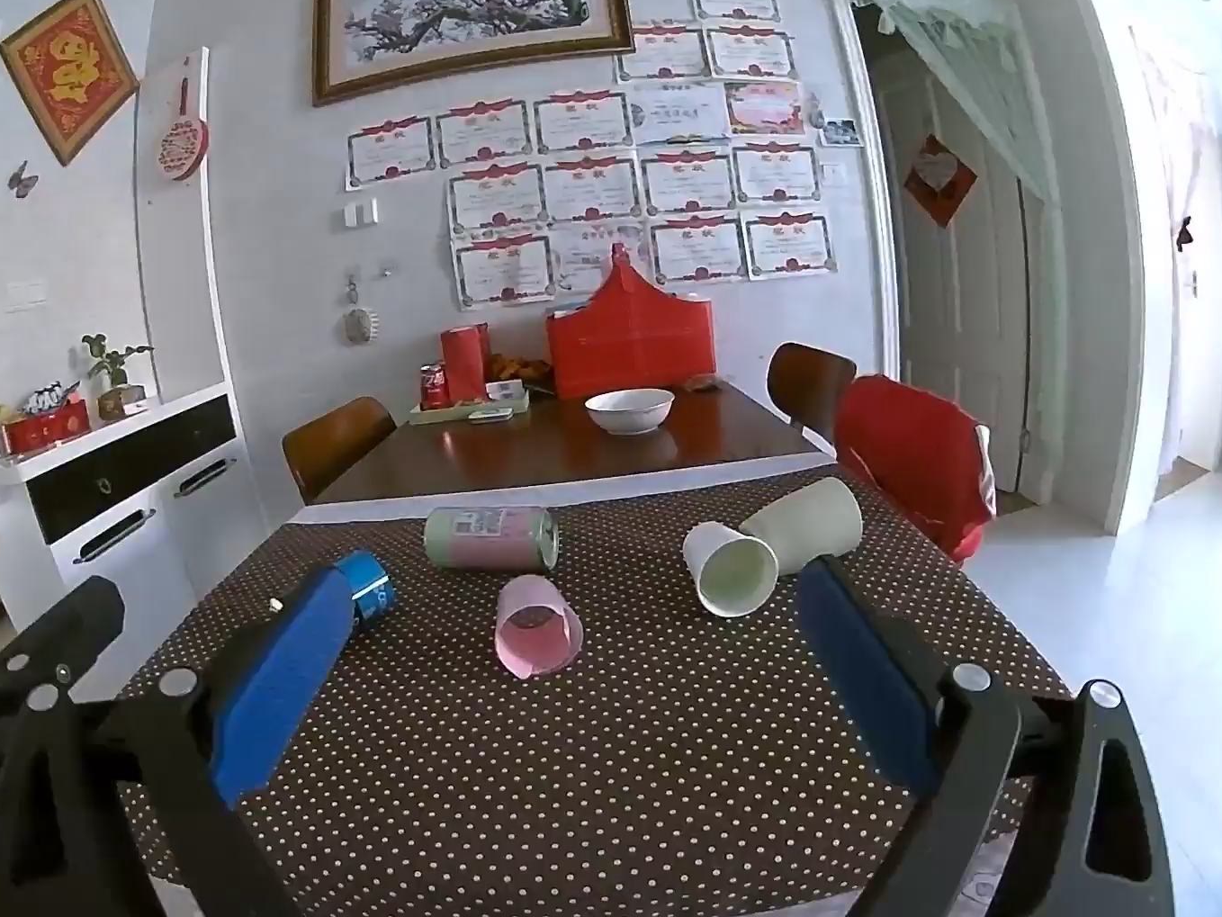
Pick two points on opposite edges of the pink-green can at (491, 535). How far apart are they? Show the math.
Physical size ≈ 6.6 cm
Edge pixels: (491, 507), (491, 570)
Size in pixels = 570 − 507 = 63 px
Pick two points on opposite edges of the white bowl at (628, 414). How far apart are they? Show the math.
Physical size ≈ 15.1 cm
Edge pixels: (588, 411), (669, 411)
Size in pixels = 669 − 588 = 81 px
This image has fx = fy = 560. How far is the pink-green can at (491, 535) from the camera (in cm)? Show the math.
Distance from the camera = focal length × physical size ÷ size in pixels = 560 × 6.6 ÷ 63 = 58.7 cm
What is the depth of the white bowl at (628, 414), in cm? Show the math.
Distance from the camera = focal length × physical size ÷ size in pixels = 560 × 15.1 ÷ 81 = 104.4 cm
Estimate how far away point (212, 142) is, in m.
1.440
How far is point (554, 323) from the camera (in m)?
1.351
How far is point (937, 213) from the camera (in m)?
1.830
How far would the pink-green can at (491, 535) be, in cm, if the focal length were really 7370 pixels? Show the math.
Distance from the camera = focal length × physical size ÷ size in pixels = 7370 × 6.6 ÷ 63 = 772.1 cm
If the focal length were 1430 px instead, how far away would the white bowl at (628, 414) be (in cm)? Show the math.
Distance from the camera = focal length × physical size ÷ size in pixels = 1430 × 15.1 ÷ 81 = 266.6 cm
